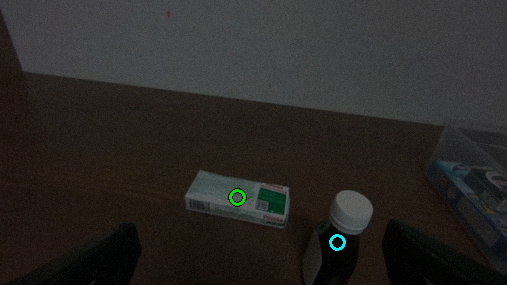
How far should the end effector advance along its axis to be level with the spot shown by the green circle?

approx. 175 mm

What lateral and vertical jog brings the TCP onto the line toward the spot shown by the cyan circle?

right: 66 mm, then down: 90 mm

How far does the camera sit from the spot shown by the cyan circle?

approx. 206 mm

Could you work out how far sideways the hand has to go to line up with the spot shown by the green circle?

left: 22 mm

